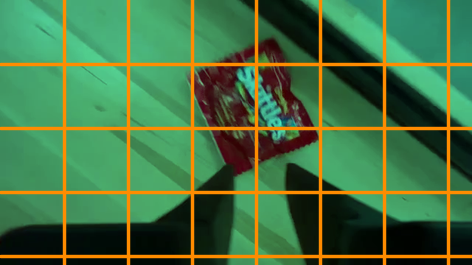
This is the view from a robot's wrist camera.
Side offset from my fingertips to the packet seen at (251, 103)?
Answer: 3 mm left
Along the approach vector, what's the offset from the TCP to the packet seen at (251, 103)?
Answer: approx. 73 mm
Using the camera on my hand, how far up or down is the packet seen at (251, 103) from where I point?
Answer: 15 mm up
